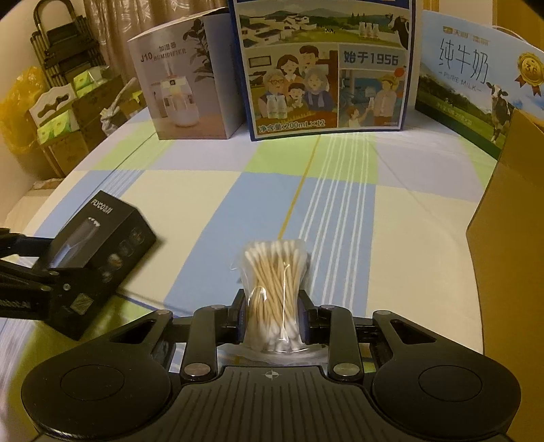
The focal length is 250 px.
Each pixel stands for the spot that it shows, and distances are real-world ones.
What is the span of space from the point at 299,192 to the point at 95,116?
3.481ft

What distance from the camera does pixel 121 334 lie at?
7.0 cm

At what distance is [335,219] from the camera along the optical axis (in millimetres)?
217

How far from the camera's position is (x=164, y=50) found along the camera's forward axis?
0.798ft

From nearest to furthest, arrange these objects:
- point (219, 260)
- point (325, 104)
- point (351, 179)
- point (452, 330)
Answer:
point (452, 330) < point (219, 260) < point (351, 179) < point (325, 104)

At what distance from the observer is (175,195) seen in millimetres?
265

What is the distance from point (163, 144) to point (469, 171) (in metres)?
0.442

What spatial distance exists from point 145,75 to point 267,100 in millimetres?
185

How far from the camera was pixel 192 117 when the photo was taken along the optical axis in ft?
1.049

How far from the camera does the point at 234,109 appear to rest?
32.9 centimetres

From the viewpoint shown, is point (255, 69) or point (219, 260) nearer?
point (219, 260)

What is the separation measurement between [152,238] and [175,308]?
0.073m

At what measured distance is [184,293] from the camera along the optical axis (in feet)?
0.603

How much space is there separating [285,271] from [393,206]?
0.455 feet

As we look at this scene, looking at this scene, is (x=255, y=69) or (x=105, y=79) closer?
(x=255, y=69)

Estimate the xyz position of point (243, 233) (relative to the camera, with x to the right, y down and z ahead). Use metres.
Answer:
(-0.024, -0.002, 0.218)

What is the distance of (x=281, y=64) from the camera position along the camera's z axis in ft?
0.804

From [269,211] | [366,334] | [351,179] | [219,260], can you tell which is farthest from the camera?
[351,179]

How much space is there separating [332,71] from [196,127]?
20.1cm

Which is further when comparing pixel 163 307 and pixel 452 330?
pixel 163 307

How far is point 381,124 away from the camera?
30.9cm

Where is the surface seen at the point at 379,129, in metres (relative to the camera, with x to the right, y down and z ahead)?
(0.152, -0.150, 0.315)

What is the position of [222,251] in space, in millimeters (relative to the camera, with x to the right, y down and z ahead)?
(-41, 14, 207)
